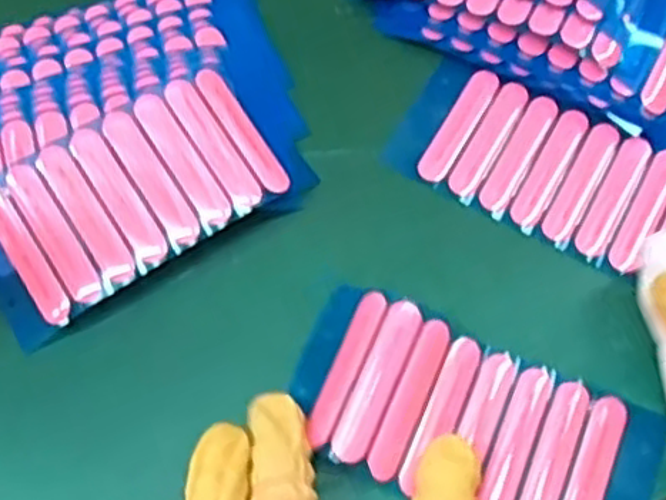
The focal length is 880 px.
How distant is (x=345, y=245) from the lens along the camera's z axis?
0.298m

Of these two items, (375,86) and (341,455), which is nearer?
(341,455)

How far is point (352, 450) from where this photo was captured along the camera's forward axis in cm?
25.8

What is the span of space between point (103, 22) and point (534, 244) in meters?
0.178

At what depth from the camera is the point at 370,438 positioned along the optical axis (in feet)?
0.852

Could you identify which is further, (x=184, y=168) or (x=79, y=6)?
(x=79, y=6)

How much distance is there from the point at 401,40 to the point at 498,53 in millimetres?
38

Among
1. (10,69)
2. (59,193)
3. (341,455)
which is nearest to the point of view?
(341,455)

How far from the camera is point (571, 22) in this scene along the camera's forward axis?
12.15 inches

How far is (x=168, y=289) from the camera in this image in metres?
0.290

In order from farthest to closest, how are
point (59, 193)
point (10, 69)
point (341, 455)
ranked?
1. point (10, 69)
2. point (59, 193)
3. point (341, 455)

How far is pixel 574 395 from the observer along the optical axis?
0.274 metres

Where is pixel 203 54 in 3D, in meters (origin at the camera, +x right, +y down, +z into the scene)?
(-0.047, -0.070, 0.315)

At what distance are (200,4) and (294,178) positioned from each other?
8.2 centimetres

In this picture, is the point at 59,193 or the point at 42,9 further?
the point at 42,9

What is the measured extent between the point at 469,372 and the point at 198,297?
0.298 ft

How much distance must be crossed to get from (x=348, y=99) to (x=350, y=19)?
36 mm

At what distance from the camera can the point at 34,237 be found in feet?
0.935

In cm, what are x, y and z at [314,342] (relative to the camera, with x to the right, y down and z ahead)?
(-0.6, 3.0, 28.3)

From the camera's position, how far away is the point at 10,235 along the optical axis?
11.26 inches

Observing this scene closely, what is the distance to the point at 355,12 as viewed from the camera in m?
0.340

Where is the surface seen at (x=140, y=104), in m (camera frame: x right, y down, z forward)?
(-0.065, -0.049, 0.298)

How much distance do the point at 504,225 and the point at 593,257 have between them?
3.1 centimetres
